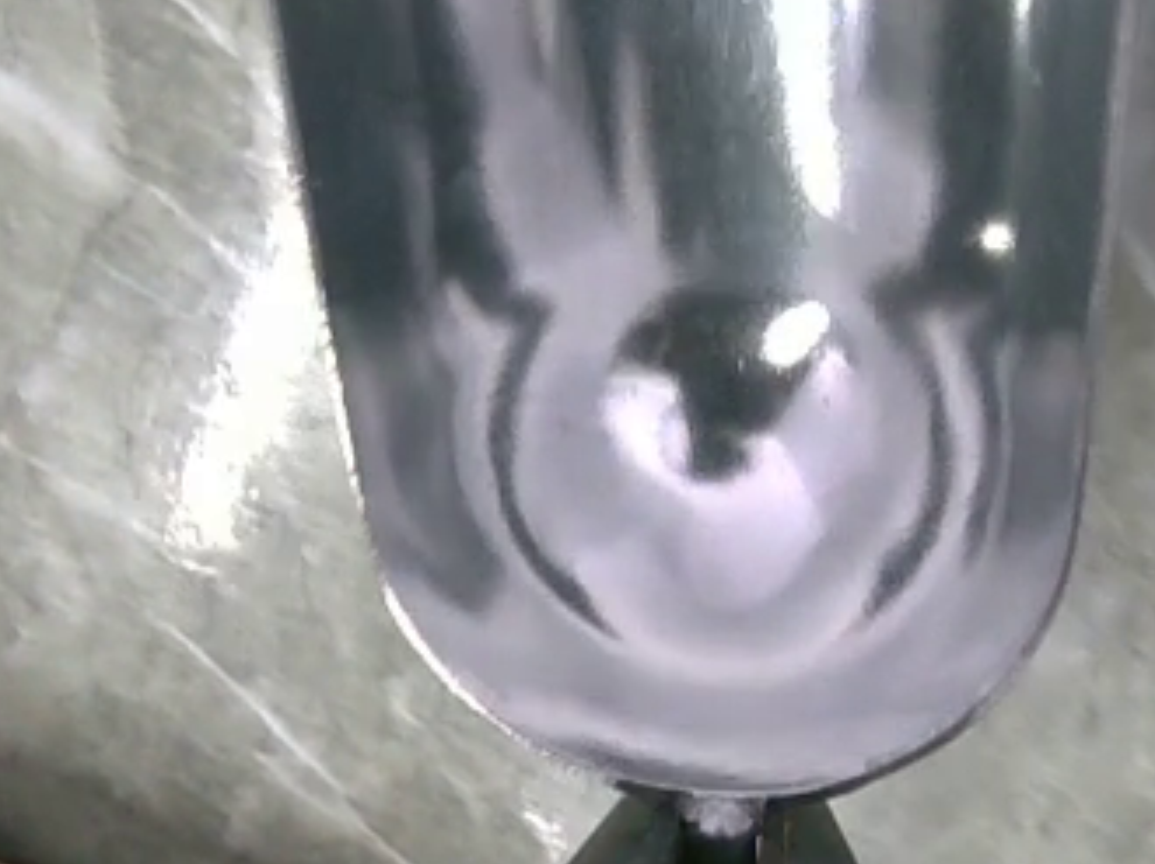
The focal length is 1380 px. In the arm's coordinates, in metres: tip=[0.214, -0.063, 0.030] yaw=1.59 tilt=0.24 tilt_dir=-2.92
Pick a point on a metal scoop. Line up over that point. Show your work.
Metal scoop: at (705, 113)
Where the gripper would land: (725, 803)
Error right in the image ~ 0.003 m
Error up in the image ~ 0.079 m
Image right, in the arm's axes = (cos(yaw), sin(yaw)) = (cos(1.59), sin(1.59)) = (-0.019, 1.000)
Image up, in the arm's axes = (-sin(yaw), cos(yaw)) = (-1.000, -0.019)
Move = error right * image right + error up * image up = 0.003 * (-0.019, 1.000) + 0.079 * (-1.000, -0.019) = (-0.079, 0.001) m
Goal = tip + move = (0.214, -0.063) + (-0.079, 0.001) = (0.135, -0.062) m
Length of the move = sqrt((-0.079)**2 + 0.001**2) = 0.079 m
Lined up to begin with (within 0.02 m)? 0.079 >= 0.02, so no
